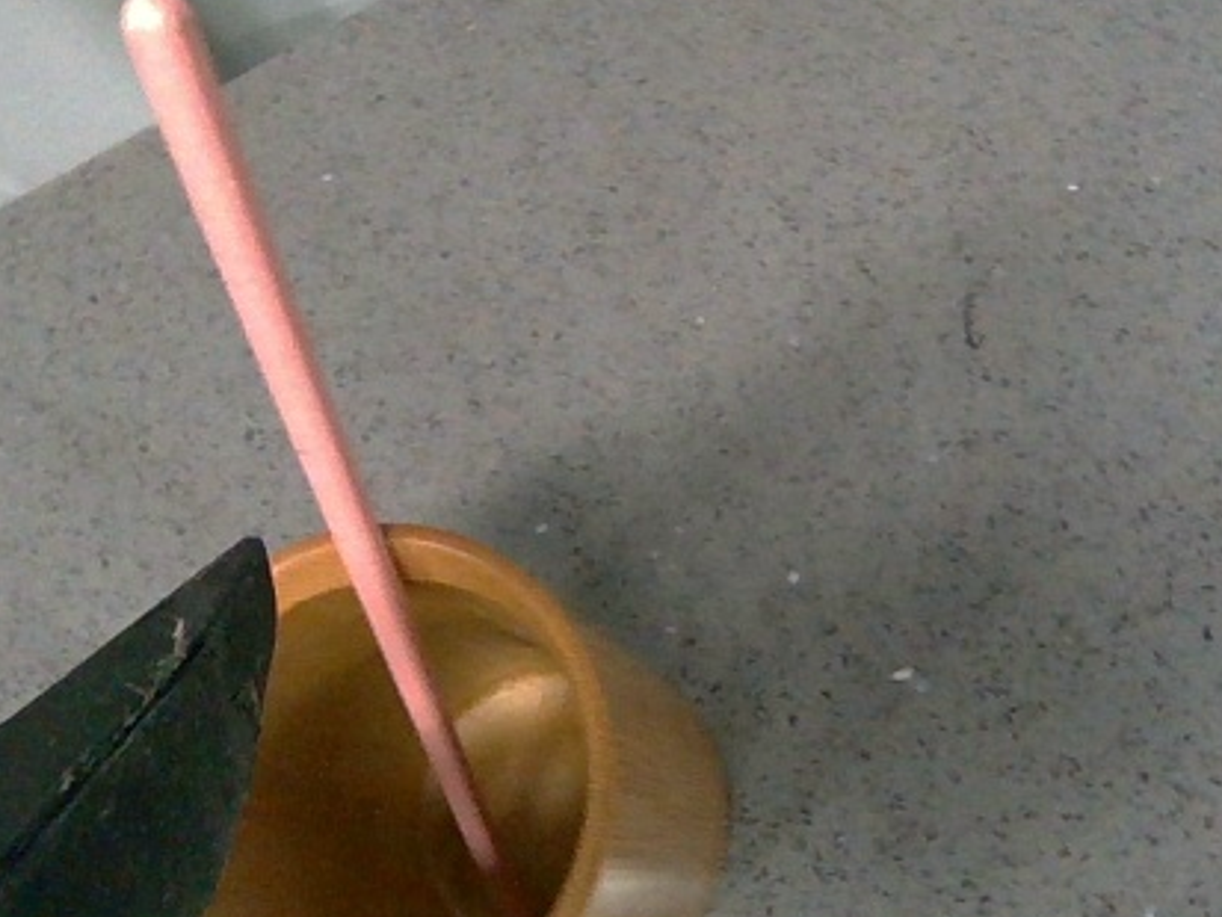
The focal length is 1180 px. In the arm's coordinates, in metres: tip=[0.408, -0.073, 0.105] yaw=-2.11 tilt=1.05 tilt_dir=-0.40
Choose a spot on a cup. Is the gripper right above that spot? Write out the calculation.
Cup: pixel (611, 743)
Going straight down, the gripper lands at: (875, 823)
Offset right in the picture ≈ -0.031 m
Offset up in the picture ≈ -0.001 m
Picture right, in the arm's axes = (cos(yaw), sin(yaw)) = (cos(-2.11), sin(-2.11)) = (-0.513, -0.858)
Picture up, in the arm's axes = (-sin(yaw), cos(yaw)) = (0.858, -0.513)
Move = offset right · picture right + offset up · picture up = -0.031 · (-0.513, -0.858) + (-0.001) · (0.858, -0.513) = (0.015, 0.027) m
Target = tip + move = (0.408, -0.073) + (0.015, 0.027) = (0.423, -0.046) m
Length of the move = √(0.015² + 0.027²) = 0.031 m
Lined up (within 0.02 m)? 0.031 ≥ 0.02, so no
